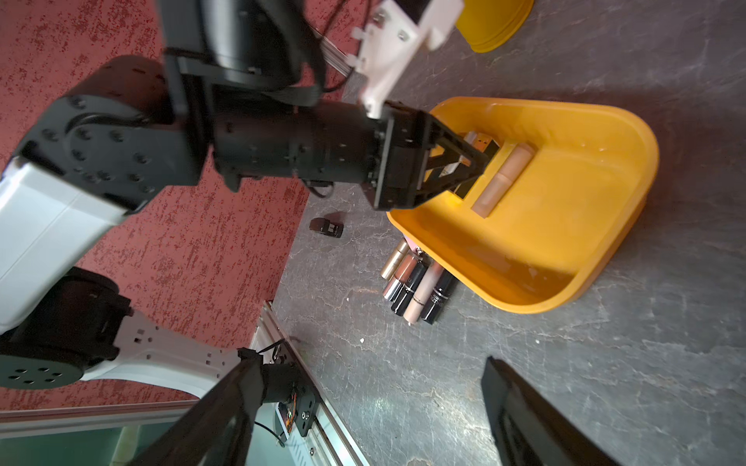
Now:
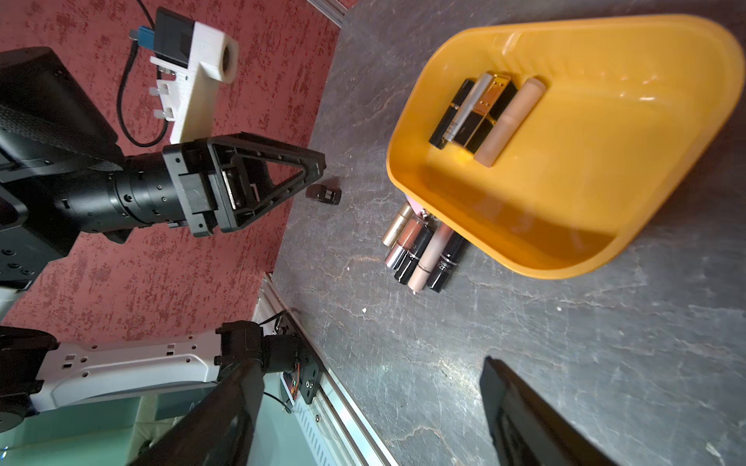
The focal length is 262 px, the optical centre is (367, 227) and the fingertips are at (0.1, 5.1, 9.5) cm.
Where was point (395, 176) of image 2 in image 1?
[393, 215]
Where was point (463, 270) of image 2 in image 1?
[454, 304]
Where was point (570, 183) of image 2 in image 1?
[545, 231]
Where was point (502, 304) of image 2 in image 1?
[488, 336]
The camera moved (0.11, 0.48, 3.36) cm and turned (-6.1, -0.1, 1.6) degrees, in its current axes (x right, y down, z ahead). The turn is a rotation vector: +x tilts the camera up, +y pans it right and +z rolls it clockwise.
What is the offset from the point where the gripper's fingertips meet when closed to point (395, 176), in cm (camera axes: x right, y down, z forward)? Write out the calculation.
In image 1: (393, 215)
Lens distortion: small, but non-square pixels can throw off triangulation
Depth ≈ 31.5 cm
Right of the camera ≈ 3.4 cm
Down from the camera ≈ -5.8 cm
From the fingertips = (right, down, depth) - fingertips = (3.4, -5.8, 31.5) - (0.1, 5.1, 9.5) = (3.3, -10.9, 22.0) cm
Between the fingers? no
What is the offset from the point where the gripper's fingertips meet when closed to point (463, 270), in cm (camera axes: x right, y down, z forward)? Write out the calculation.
In image 1: (454, 304)
Lens distortion: small
Without the rotation = (454, 304) rotated by (6.1, 0.1, -1.6) degrees = (454, 272)
Disparity in x = 454 - 463 = -9 px, too small to triangulate
Depth ≈ 29.2 cm
Right of the camera ≈ 10.7 cm
Down from the camera ≈ 4.5 cm
From the fingertips = (right, down, depth) - fingertips = (10.7, 4.5, 29.2) - (0.1, 5.1, 9.5) = (10.6, -0.6, 19.7) cm
Between the fingers? no
